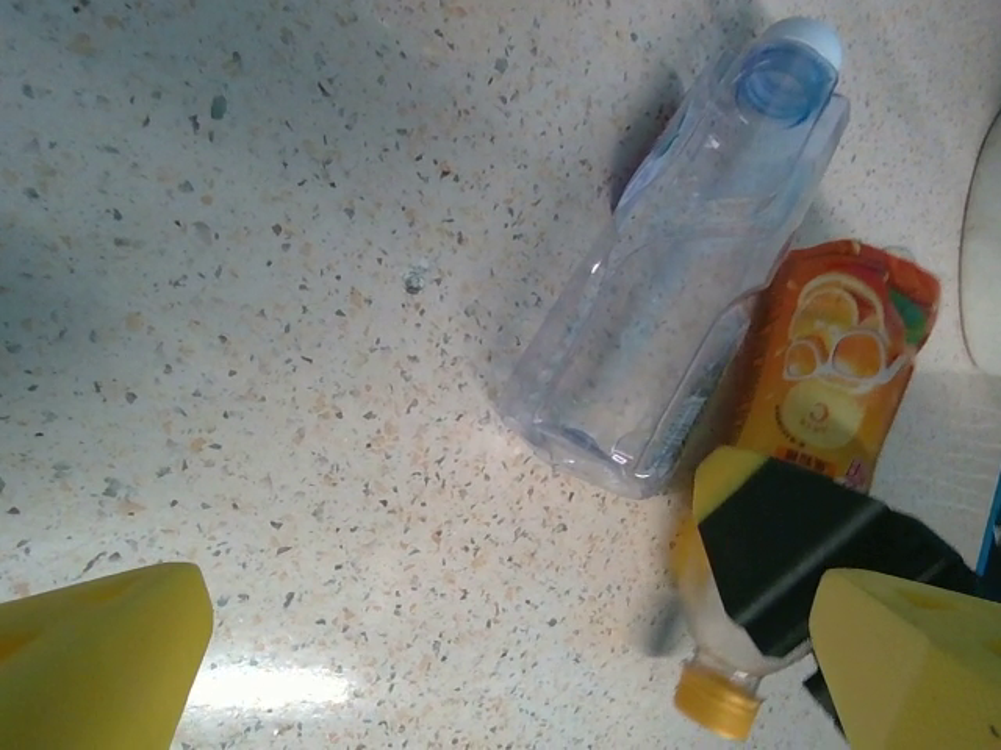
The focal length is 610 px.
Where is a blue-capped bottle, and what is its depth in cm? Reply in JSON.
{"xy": [606, 394], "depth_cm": 17.1}
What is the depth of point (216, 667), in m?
0.153
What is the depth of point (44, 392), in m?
0.125
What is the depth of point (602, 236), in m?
0.213
